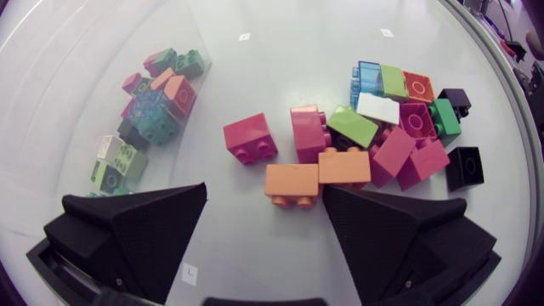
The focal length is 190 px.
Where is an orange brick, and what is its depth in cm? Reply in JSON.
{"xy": [291, 184], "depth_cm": 10.9}
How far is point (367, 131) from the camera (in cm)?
11.0
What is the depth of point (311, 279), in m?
0.104
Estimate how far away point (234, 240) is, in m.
0.130
